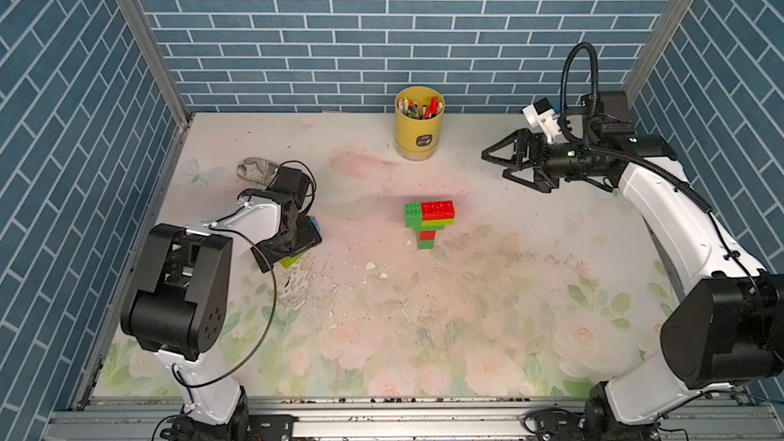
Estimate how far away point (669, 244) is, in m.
0.53
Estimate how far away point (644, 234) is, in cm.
101.7
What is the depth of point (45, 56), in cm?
75.6
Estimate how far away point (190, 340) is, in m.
0.48
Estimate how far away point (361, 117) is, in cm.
124.5
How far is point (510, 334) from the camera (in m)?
0.87
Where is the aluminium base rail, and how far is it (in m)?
(76, 438), 0.765 m
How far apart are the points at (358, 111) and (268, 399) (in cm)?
72.2
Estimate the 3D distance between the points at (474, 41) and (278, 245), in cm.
65.7
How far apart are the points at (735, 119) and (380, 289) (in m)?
0.75
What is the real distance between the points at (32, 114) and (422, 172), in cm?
77.5
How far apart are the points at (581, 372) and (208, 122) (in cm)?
104.3
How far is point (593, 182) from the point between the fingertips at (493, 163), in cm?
17.6
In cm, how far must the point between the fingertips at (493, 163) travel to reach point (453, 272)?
27.4
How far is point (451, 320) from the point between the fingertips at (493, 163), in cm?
32.2
